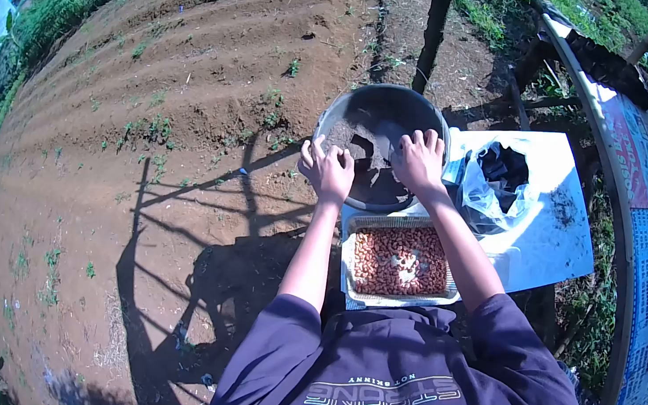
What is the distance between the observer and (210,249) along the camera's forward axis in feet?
4.19

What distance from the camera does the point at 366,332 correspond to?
38.8cm

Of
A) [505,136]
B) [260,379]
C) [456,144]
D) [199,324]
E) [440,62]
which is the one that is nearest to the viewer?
[260,379]

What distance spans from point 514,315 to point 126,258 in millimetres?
1815

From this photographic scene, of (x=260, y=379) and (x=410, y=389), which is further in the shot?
(x=260, y=379)

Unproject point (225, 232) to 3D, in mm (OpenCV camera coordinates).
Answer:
(-494, 146, 1303)

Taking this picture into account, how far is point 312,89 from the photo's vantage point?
1517mm

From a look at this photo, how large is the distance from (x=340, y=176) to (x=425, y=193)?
0.545ft

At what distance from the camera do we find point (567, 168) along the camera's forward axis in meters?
0.60

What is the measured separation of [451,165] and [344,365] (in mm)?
568

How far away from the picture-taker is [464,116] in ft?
4.68

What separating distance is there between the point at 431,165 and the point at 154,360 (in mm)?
1699

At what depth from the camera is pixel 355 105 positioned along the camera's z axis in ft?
2.10

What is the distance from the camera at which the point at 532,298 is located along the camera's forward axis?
102.0 centimetres

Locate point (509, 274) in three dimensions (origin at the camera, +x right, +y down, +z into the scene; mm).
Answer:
(498, 190, 592)

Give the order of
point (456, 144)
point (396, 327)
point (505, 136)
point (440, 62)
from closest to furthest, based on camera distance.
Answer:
point (396, 327) < point (505, 136) < point (456, 144) < point (440, 62)

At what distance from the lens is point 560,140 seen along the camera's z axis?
61.4 centimetres

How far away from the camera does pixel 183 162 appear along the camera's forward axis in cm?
161.4

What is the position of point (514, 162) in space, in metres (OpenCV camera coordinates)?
(0.487, -0.110, 0.571)

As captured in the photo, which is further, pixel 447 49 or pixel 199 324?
pixel 447 49

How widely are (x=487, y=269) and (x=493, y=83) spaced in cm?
157.7

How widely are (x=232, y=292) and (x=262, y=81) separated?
4.091 ft
